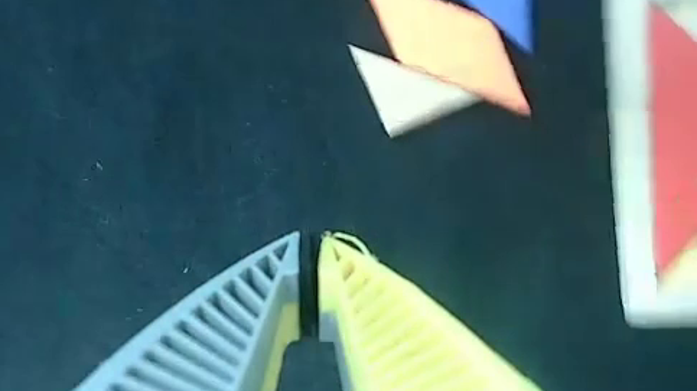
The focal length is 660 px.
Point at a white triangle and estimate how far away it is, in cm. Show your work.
Pixel: (403, 94)
Endpoints: (389, 136), (415, 71)
Size in the image = √((415 - 389)² + (136 - 71)²) = 70 px
Actual size ≈ 2.5 cm
Distance = focal length × actual size / size in the image = 660 × 2.5 / 70 = 23.6 cm
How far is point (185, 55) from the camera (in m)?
0.250
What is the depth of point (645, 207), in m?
0.225
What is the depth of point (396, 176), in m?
0.242
